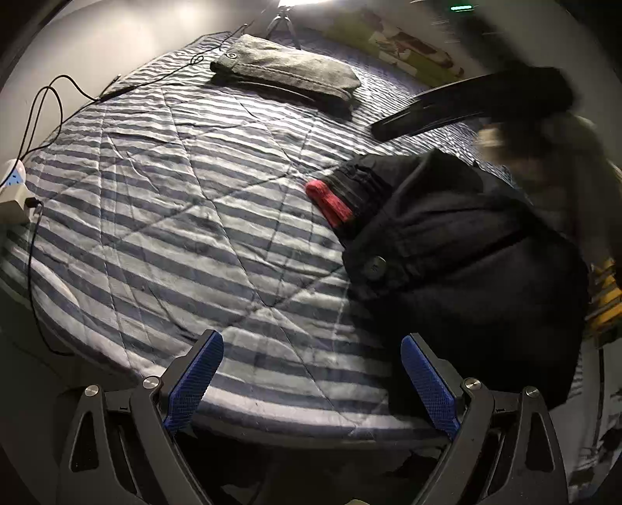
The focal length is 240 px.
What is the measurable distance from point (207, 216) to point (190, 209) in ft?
0.066

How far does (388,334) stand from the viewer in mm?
183

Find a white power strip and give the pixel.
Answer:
(14, 190)

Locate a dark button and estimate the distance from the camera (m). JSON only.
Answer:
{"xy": [374, 267], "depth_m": 0.181}

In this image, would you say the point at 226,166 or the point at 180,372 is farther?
the point at 226,166

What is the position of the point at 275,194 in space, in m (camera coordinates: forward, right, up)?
(0.230, -0.037, 0.069)

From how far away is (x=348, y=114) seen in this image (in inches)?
14.75

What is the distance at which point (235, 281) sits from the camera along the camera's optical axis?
0.176 m

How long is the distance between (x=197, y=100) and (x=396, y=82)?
2.820 ft

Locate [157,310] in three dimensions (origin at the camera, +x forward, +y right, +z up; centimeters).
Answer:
(14.5, -11.4, -3.5)

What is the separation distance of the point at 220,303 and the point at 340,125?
0.331m

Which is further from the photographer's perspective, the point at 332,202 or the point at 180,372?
the point at 332,202

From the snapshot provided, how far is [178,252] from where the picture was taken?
0.564 feet

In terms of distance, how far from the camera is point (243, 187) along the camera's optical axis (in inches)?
8.72

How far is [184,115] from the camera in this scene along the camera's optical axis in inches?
10.01

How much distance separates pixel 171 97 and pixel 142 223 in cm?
27.0

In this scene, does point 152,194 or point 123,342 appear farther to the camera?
point 152,194

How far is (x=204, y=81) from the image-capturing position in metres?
0.317

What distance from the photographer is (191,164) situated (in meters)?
0.217
